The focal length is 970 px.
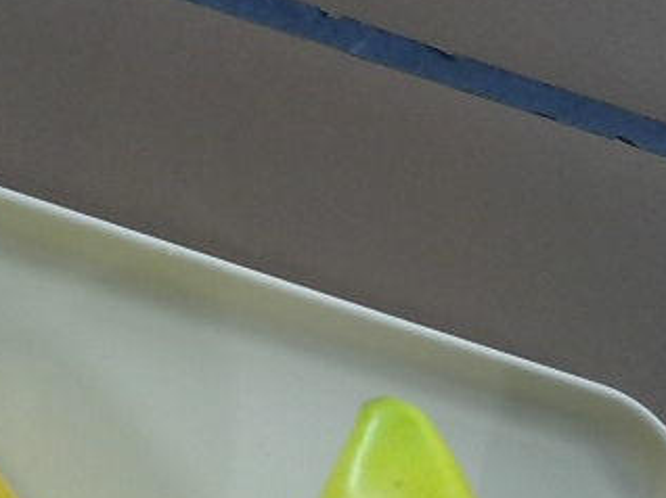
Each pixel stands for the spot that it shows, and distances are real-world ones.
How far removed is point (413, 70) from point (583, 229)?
62 millimetres

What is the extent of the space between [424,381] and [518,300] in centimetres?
3.4

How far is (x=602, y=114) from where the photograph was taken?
26.9 centimetres

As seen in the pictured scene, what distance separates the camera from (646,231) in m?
0.264

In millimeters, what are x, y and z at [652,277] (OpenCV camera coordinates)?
(85, 8, 261)

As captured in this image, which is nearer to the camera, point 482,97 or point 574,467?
point 574,467

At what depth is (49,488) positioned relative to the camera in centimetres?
21.4

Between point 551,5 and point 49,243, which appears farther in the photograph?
point 551,5

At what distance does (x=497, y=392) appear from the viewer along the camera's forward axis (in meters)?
0.240

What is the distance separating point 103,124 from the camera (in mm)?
239

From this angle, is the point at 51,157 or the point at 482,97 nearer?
the point at 51,157

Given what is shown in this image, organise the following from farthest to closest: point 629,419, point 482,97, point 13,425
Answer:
point 482,97, point 629,419, point 13,425

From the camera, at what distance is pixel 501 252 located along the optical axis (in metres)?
0.253

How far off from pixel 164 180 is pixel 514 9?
108mm

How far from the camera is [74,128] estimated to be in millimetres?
237

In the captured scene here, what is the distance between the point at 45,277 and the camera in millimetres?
225

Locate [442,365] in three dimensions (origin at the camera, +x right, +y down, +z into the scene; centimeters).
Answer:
(2.7, 2.8, 23.8)

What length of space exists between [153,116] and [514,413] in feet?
0.380

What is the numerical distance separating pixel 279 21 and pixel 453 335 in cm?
9.3

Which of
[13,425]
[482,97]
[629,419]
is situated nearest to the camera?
[13,425]

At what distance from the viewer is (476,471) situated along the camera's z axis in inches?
9.28

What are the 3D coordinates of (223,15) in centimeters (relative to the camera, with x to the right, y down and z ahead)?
(-2.8, -6.0, 25.3)

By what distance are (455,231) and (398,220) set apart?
0.60 inches
